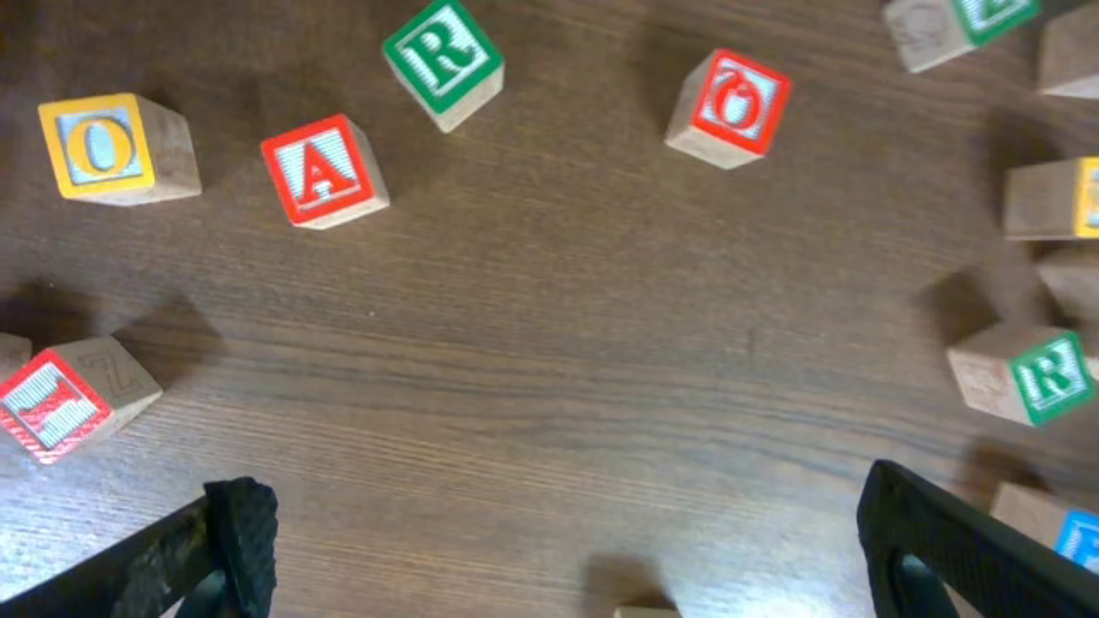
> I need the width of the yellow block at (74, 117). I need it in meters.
0.030 meters
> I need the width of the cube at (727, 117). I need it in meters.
0.038 meters
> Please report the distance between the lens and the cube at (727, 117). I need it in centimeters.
19.9 centimeters
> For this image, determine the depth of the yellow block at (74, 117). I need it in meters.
0.179 meters
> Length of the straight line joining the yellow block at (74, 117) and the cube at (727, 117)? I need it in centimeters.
21.9 centimeters
